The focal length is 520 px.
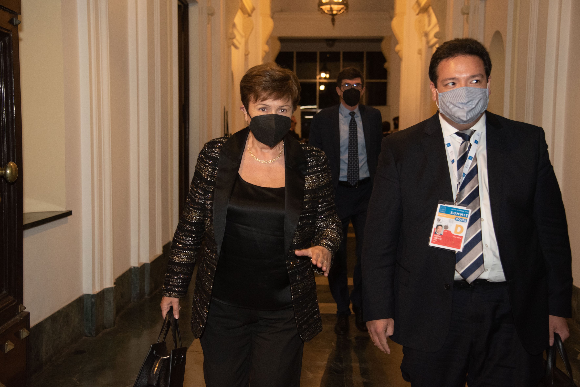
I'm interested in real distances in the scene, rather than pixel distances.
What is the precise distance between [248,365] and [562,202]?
1306 millimetres

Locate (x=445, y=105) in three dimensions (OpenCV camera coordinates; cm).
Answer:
(54, -30, 180)

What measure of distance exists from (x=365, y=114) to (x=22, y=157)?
8.31ft

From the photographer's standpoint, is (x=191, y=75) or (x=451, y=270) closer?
(x=451, y=270)

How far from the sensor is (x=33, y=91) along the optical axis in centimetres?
337

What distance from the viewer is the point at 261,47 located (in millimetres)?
12578

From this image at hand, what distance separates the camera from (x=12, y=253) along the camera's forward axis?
2301 millimetres

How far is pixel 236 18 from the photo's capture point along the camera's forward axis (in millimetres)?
10086

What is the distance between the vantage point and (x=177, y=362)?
177cm

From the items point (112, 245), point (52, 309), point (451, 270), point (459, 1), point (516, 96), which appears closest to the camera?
point (451, 270)

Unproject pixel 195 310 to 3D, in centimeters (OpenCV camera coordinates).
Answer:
(-37, 46, 205)

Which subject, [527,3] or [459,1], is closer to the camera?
[527,3]

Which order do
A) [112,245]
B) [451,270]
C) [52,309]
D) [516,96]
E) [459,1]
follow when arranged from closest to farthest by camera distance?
[451,270], [52,309], [112,245], [516,96], [459,1]

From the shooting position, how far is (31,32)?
3326mm

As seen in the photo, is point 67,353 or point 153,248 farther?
point 153,248

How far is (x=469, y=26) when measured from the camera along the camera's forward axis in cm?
639

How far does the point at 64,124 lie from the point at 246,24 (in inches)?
320

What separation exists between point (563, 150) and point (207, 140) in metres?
4.51

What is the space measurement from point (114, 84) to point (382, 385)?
2.93 meters

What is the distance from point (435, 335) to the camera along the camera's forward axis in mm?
1761

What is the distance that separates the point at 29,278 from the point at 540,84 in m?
4.02

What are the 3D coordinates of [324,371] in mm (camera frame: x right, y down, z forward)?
(215, 1113, 3256)

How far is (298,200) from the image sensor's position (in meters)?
1.94
